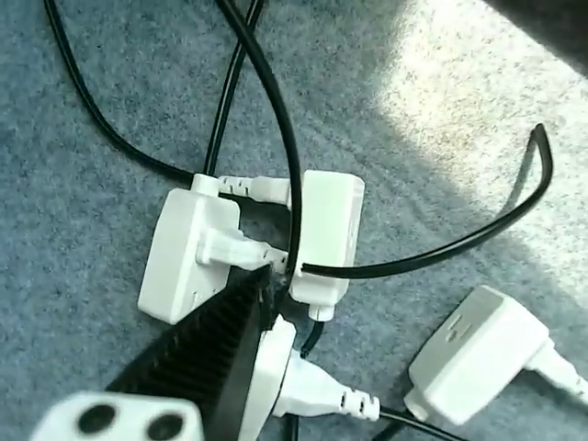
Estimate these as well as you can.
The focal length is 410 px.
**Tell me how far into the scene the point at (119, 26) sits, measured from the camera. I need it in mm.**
The depth is 174 millimeters.

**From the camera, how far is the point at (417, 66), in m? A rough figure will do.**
Around 0.17 meters.

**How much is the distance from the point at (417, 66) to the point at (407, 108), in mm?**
approx 17 millimeters

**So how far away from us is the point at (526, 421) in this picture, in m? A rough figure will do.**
It's 0.17 meters away.

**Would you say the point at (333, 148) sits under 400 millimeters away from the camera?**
yes

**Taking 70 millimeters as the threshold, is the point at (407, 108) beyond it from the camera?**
yes

